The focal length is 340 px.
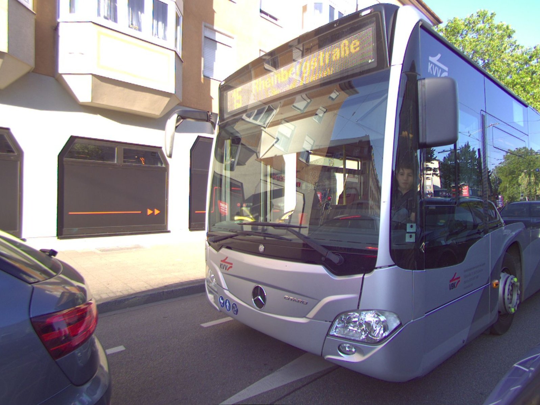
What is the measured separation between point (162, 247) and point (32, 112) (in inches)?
169

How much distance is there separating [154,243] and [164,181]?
183cm

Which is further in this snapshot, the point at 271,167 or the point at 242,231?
the point at 271,167

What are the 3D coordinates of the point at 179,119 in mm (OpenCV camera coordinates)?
(-1068, -933, 3890)

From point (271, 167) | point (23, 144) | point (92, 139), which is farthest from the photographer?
point (92, 139)

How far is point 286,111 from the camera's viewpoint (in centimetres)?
323

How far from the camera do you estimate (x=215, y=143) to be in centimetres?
401

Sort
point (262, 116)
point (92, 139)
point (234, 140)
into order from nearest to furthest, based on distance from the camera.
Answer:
point (262, 116) < point (234, 140) < point (92, 139)

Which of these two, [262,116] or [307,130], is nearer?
[307,130]

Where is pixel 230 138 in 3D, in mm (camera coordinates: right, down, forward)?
(-488, -760, 4096)

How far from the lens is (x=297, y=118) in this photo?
323 cm

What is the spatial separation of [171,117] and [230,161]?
0.84 meters

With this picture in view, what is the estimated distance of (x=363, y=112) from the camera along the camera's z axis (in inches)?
105

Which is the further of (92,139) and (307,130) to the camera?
(92,139)

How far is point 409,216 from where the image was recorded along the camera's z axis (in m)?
2.55

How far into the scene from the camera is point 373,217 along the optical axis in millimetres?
2447

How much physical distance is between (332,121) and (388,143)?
0.74 meters

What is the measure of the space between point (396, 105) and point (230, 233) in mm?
1924

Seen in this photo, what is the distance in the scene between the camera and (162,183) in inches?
387

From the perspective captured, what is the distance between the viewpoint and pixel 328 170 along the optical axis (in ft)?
12.0

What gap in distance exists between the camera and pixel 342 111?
9.44 ft

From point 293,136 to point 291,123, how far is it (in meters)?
0.13

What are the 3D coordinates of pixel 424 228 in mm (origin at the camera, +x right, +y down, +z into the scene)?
(1379, 228, 3072)
